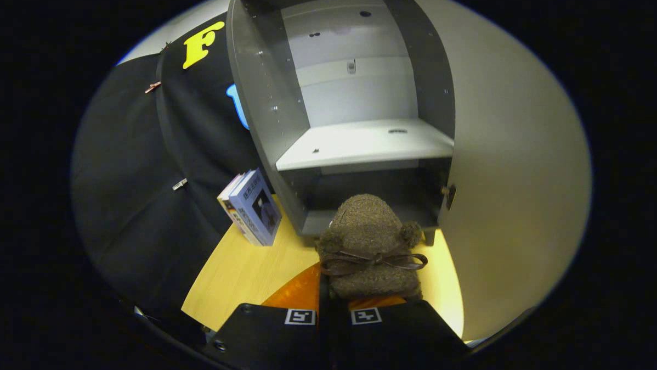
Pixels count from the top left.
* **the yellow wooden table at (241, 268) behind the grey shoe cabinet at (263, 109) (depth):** 19.1 cm
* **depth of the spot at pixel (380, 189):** 51.4 cm
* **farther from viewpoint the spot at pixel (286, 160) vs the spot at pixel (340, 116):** The spot at pixel (340, 116)
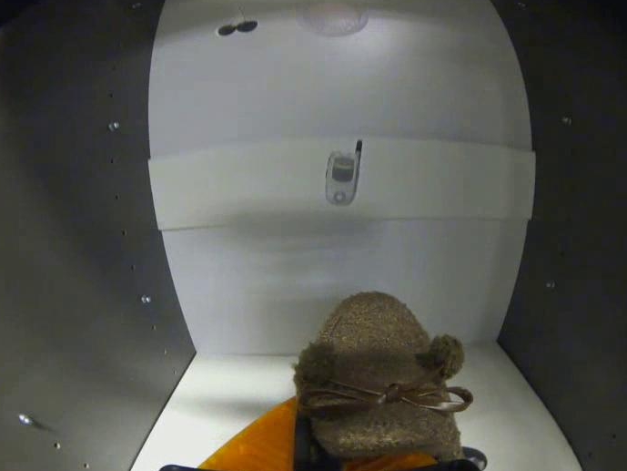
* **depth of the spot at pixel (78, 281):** 15.3 cm
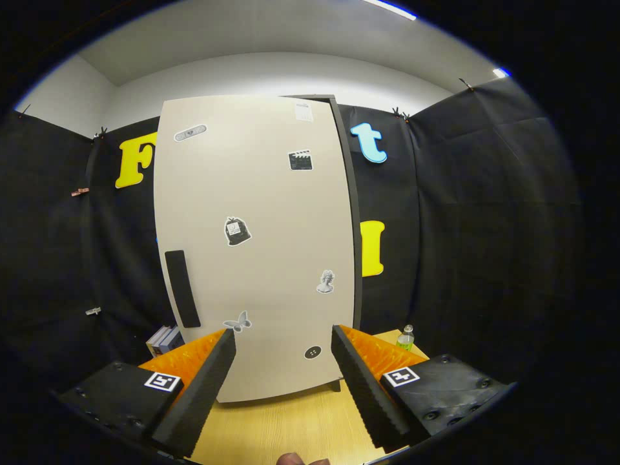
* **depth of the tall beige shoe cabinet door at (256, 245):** 33.6 cm
